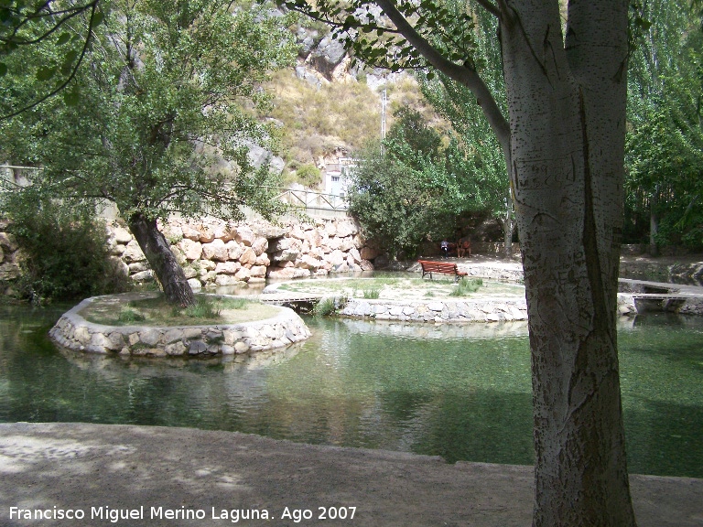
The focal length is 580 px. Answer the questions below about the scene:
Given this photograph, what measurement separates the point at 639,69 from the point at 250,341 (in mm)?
20797

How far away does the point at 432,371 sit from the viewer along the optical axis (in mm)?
9617

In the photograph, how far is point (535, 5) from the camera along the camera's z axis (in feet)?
8.71

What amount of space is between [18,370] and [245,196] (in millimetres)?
5352

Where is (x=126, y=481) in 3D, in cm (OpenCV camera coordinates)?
(-157, 153, 404)

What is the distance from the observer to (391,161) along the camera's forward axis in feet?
89.7

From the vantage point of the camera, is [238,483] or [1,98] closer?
[238,483]

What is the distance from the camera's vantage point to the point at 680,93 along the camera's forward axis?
19.5 m

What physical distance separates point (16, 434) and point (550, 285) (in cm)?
509

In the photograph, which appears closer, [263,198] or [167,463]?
[167,463]

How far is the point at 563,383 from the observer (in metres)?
2.64

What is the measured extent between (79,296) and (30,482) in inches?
536

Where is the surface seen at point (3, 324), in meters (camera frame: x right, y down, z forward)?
(-7.57, 1.32, 12.56)

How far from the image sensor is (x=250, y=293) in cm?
1862

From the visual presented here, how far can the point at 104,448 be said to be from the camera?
490cm

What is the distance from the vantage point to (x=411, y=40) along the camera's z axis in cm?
316

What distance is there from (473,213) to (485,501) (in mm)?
26592

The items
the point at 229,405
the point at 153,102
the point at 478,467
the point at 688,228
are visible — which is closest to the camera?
the point at 478,467

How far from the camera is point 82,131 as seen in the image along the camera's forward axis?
11.1 metres

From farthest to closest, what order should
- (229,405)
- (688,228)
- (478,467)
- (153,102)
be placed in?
1. (688,228)
2. (153,102)
3. (229,405)
4. (478,467)

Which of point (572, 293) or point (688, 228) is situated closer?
point (572, 293)

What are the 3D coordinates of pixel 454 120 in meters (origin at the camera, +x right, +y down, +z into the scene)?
(4.78, -6.65, 26.86)

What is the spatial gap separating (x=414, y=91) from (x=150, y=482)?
49.6 m
